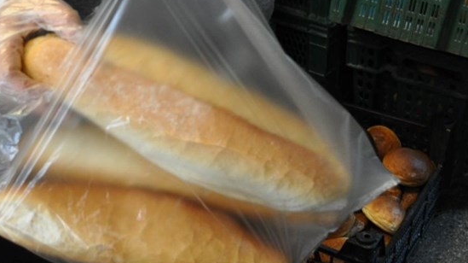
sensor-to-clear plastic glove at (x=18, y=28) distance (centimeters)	100.2
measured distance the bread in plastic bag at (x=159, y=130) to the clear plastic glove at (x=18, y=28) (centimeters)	18.2
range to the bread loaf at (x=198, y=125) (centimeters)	90.2
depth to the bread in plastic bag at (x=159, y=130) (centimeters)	90.4
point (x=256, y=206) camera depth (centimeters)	94.3
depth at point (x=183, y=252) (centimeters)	92.4
